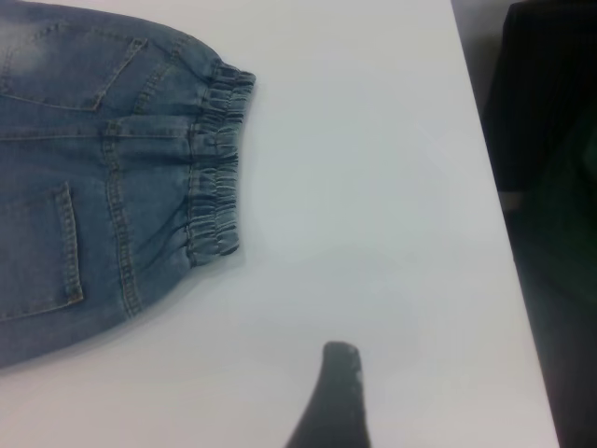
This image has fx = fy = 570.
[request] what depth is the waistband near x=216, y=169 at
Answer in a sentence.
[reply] The distance between the camera and the waistband near x=216, y=169 comes out to 514 mm.
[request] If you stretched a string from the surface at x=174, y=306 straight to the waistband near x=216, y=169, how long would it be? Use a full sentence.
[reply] Taking depth into account, the surface at x=174, y=306 and the waistband near x=216, y=169 are 133 mm apart.
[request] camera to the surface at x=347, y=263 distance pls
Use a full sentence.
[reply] From the lens, the surface at x=347, y=263 is about 477 mm away.
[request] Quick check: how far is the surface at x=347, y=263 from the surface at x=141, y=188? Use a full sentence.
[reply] The straight-line distance between the surface at x=347, y=263 and the surface at x=141, y=188 is 190 mm.
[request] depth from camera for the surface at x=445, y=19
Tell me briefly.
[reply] The scene depth at the surface at x=445, y=19 is 652 mm.
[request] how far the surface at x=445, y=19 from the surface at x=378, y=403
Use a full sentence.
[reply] The estimated distance from the surface at x=378, y=403 to the surface at x=445, y=19 is 451 mm.
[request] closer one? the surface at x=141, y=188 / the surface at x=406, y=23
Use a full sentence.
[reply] Checking the surface at x=141, y=188 against the surface at x=406, y=23, the one with less depth is the surface at x=141, y=188.
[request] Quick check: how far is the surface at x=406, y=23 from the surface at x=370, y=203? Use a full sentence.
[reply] The surface at x=406, y=23 and the surface at x=370, y=203 sit about 256 mm from each other.
